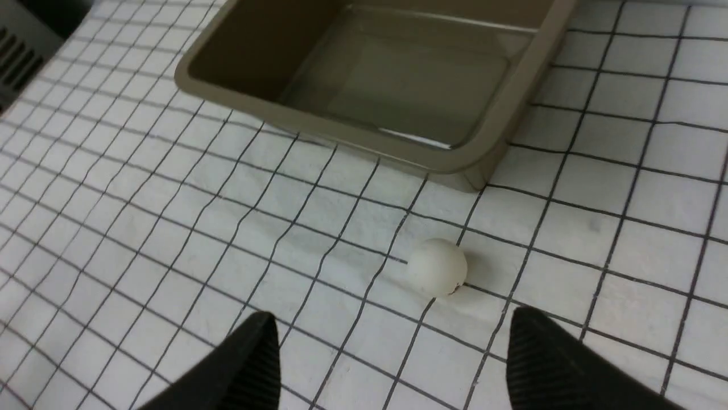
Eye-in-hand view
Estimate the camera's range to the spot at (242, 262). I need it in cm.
42.8 centimetres

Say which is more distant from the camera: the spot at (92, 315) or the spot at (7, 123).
the spot at (7, 123)

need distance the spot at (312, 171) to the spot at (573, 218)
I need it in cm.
21.6 centimetres

